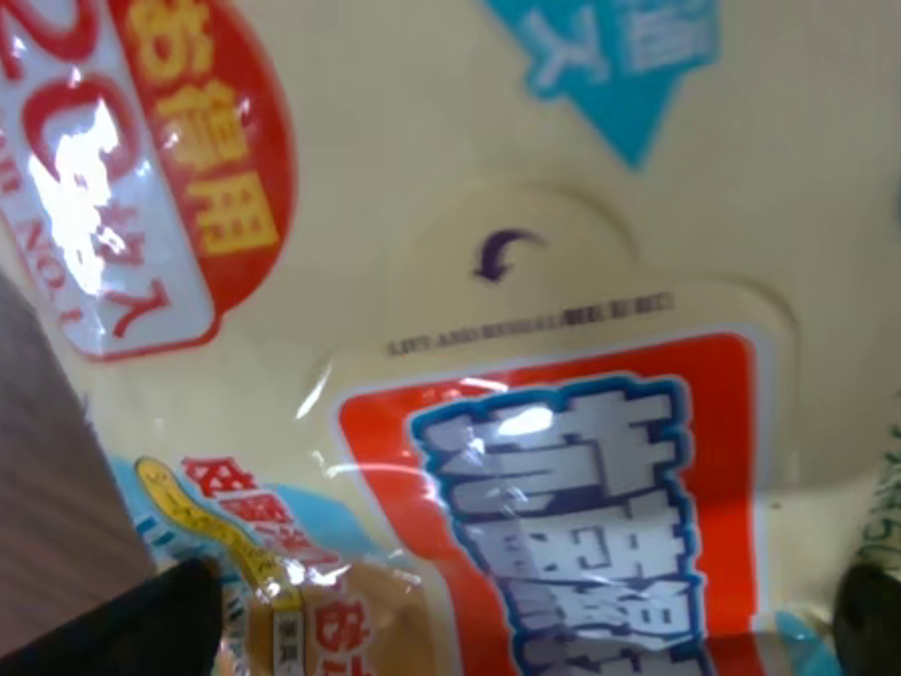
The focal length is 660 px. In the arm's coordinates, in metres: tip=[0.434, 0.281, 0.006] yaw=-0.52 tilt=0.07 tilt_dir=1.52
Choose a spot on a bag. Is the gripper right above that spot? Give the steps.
Bag: at (574, 300)
Going straight down, the gripper lands at: (523, 600)
Gap right in the image: about 0.005 m
Gap up in the image: about 0.047 m
Image right, in the arm's axes = (cos(yaw), sin(yaw)) = (cos(-0.52), sin(-0.52)) = (0.868, -0.497)
Image up, in the arm's axes = (-sin(yaw), cos(yaw)) = (0.497, 0.868)
Move = gap right * image right + gap up * image up = 0.005 * (0.868, -0.497) + 0.047 * (0.497, 0.868) = (0.028, 0.038) m
Goal = tip + move = (0.434, 0.281) + (0.028, 0.038) = (0.462, 0.319) m
Distance to move = sqrt(0.028^2 + 0.038^2) = 0.047 m
Lined up (within 0.02 m)? 0.047 >= 0.02, so no
